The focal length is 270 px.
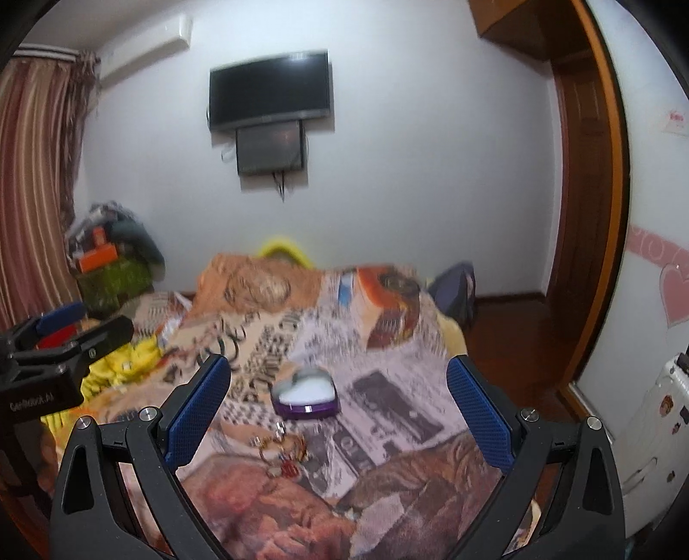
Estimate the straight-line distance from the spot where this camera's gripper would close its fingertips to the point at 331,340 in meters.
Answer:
0.41

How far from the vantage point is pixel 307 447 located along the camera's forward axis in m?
0.30

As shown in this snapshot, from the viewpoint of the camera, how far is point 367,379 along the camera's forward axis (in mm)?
421

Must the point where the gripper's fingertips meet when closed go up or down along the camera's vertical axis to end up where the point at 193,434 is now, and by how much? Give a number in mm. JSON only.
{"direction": "down", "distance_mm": 18}

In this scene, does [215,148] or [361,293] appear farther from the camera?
[215,148]

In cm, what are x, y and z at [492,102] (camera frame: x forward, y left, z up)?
(124.1, -105.7, 122.5)

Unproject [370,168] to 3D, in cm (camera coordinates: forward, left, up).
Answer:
(144.6, -20.3, 68.2)

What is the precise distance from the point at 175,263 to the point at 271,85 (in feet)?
4.38

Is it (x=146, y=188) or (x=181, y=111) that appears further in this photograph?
(x=146, y=188)

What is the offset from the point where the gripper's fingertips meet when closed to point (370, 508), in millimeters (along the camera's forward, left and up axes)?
(72, -36, -194)

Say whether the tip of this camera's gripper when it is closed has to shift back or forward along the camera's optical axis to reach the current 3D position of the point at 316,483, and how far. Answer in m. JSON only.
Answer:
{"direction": "forward", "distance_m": 0.112}

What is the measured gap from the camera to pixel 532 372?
3.675ft

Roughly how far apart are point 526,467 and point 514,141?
204.4 cm

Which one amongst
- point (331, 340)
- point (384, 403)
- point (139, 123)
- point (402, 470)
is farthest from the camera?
point (139, 123)

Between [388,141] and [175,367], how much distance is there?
4.965 ft

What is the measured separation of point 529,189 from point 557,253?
54.9 cm

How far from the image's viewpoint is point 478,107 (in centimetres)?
126.3

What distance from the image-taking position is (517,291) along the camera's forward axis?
1782 mm

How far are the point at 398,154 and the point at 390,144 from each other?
8.0 cm

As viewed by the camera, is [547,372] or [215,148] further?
[215,148]

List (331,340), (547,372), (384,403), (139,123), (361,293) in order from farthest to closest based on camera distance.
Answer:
1. (139,123)
2. (547,372)
3. (361,293)
4. (331,340)
5. (384,403)

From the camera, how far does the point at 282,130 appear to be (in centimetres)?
128.7

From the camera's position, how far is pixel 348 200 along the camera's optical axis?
1.52 m

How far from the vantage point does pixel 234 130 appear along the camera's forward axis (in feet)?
4.37

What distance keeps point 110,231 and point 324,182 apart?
140.2 cm

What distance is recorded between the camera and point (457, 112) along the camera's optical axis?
129.1 centimetres

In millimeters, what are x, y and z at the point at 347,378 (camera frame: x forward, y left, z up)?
(432, -20, -158)
